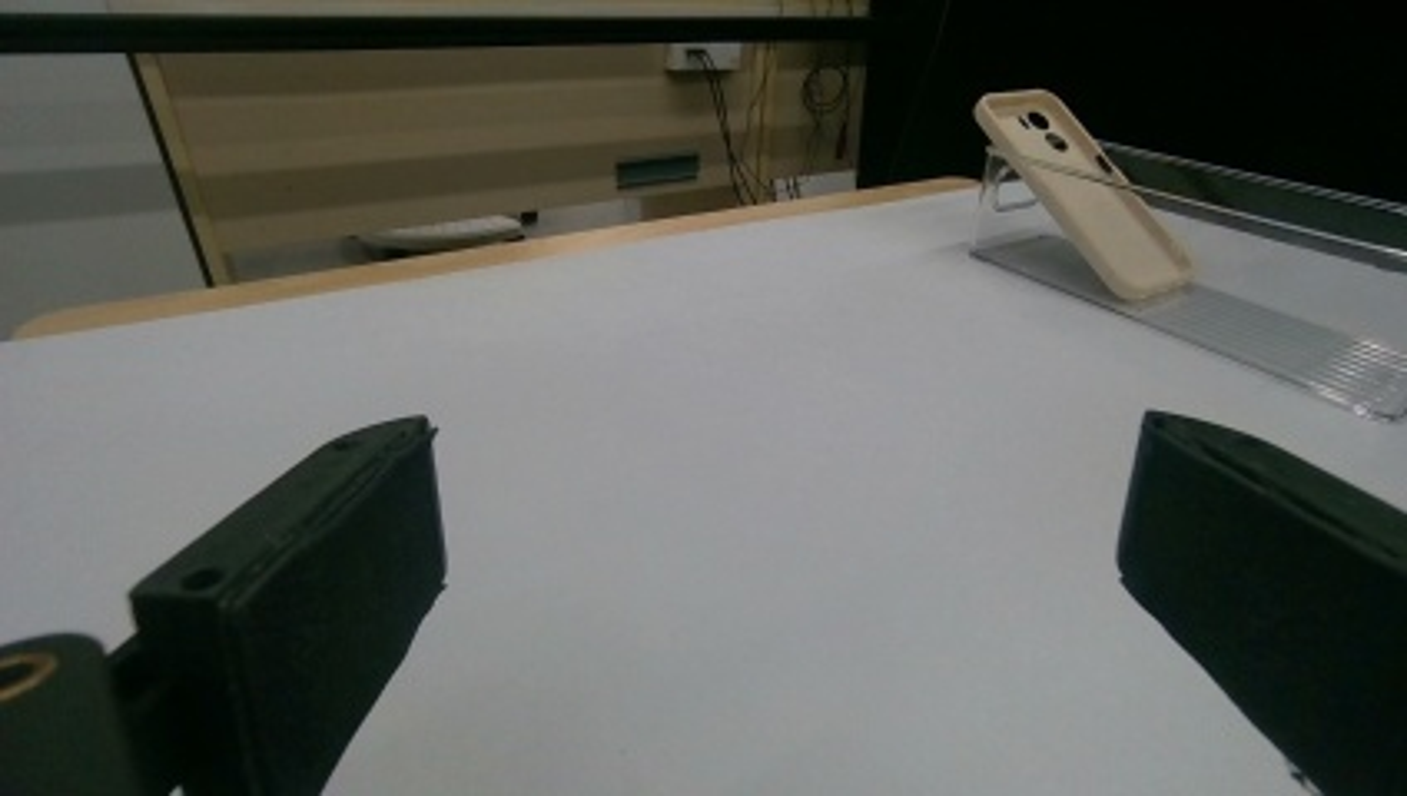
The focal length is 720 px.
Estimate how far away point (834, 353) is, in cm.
36.8
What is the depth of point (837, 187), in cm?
190.6
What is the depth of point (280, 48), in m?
0.93
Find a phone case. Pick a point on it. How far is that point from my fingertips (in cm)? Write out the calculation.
Where the fingertips would meet: pixel (766, 445), depth ≈ 11.4 cm
Phone case: pixel (1129, 250), depth ≈ 45.0 cm
Forward = object depth - fingertip depth = 45.0 - 11.4 = 33.6 cm
Right of the fingertips ≈ 25.7 cm
Down from the fingertips ≈ -10.0 cm
Total distance = √(forward² + right² + down²) = √(33.6² + 25.7² + (-10.0)²) = 43.5 cm
